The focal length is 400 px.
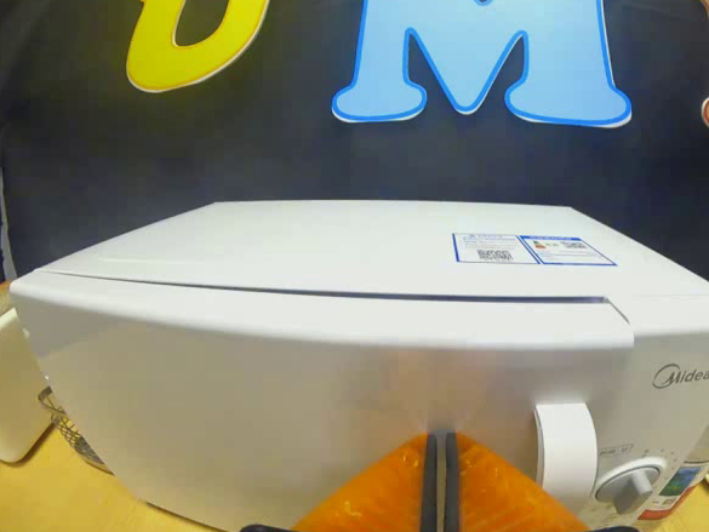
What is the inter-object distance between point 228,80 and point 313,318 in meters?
0.508

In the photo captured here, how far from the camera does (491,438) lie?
0.423 feet

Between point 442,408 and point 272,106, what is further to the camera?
point 272,106

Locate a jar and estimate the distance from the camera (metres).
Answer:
(704, 446), 0.142 metres

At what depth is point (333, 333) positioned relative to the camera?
4.92 inches

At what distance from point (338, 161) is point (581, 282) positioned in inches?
15.34

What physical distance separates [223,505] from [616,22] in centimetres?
66.3

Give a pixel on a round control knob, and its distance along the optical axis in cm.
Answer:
(628,488), 13.1 cm

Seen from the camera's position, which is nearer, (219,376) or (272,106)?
(219,376)

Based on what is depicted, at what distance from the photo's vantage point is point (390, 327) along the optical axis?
0.404ft

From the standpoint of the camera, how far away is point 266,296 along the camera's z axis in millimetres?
149

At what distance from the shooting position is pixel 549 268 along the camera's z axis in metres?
0.166

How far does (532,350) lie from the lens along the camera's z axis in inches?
4.43

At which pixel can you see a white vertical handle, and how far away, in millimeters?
(565, 452), 104 millimeters

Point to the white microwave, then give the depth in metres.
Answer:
[341,361], 0.127 metres

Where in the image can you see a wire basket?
(74,434)

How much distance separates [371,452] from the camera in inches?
5.63

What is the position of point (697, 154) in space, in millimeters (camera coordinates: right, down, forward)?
(417, -174, 342)

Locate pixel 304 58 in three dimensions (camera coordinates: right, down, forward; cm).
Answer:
(-8.2, -30.7, 45.4)

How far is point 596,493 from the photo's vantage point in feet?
0.461

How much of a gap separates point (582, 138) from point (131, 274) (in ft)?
1.512

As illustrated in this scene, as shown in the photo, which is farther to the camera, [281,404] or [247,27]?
[247,27]
